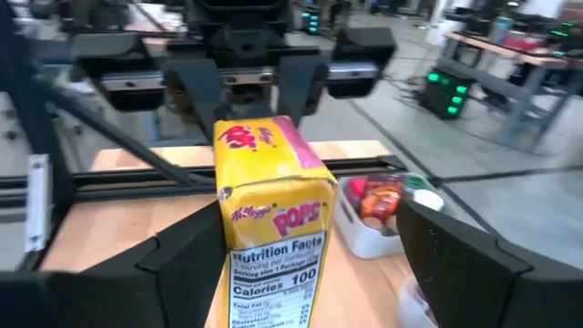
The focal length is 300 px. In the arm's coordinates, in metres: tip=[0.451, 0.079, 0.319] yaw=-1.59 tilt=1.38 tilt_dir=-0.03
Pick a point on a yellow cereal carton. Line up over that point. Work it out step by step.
Yellow cereal carton: pixel (276, 182)
Going straight down, the gripper lands at: (318, 212)
Gap right in the picture ≈ -0.017 m
Gap up in the picture ≈ -0.005 m (as if seen from straight overhead; perspective puts the point's pixel above the landing spot)
Picture right, in the arm's axes = (cos(yaw), sin(yaw)) = (cos(-1.59), sin(-1.59)) = (-0.019, -1.000)
Picture up, in the arm's axes = (-sin(yaw), cos(yaw)) = (1.000, -0.019)
Move = gap right × picture right + gap up × picture up = -0.017 × (-0.019, -1.000) + (-0.005) × (1.000, -0.019) = (-0.005, 0.017) m
New position = tip + move = (0.451, 0.079) + (-0.005, 0.017) = (0.446, 0.096) m
Distance to move = √((-0.005)² + 0.017²) = 0.018 m
Lined up already (within 0.02 m)? 0.018 < 0.02, so yes
